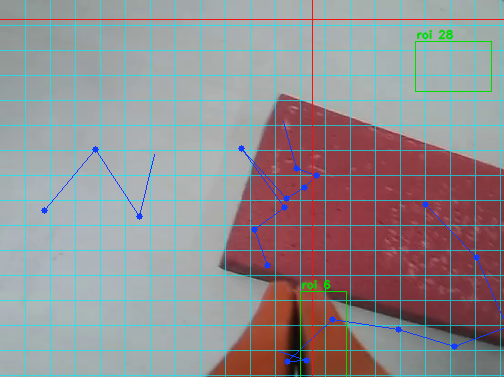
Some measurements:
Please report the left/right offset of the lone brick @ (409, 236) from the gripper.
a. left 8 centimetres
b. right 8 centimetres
b
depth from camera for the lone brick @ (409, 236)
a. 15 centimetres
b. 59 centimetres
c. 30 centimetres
c
